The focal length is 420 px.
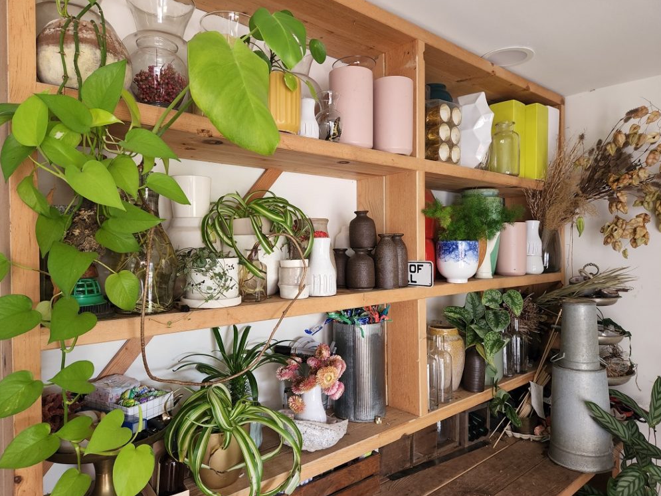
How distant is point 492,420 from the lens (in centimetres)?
170

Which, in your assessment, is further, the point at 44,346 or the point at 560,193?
the point at 560,193

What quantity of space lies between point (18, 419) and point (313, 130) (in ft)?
2.70

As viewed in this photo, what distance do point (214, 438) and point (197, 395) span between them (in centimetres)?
10

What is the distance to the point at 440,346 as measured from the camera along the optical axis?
149 cm

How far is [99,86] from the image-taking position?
23.7 inches

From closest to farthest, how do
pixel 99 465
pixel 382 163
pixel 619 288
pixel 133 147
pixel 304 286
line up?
pixel 133 147 < pixel 99 465 < pixel 304 286 < pixel 382 163 < pixel 619 288

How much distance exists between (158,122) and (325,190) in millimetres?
744

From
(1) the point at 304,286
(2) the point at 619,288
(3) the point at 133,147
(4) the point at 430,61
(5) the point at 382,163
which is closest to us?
(3) the point at 133,147

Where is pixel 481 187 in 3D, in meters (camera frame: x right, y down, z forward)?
(0.60, -0.24, 1.69)

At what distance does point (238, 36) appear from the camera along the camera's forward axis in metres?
1.08

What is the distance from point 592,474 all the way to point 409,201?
3.69 ft

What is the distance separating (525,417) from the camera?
1731mm

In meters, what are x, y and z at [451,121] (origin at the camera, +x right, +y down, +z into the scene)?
(0.40, -0.42, 1.41)

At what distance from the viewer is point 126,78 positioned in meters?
0.78

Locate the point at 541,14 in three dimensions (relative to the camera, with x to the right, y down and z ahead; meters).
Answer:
(0.61, -0.67, 1.22)

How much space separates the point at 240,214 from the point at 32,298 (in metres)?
0.46

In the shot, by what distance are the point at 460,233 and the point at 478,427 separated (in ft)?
2.66

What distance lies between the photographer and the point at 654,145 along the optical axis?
1.73 meters

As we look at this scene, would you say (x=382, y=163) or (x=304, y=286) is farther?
(x=382, y=163)

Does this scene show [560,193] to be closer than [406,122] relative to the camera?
No

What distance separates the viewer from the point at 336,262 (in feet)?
4.16

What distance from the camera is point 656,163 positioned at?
171cm
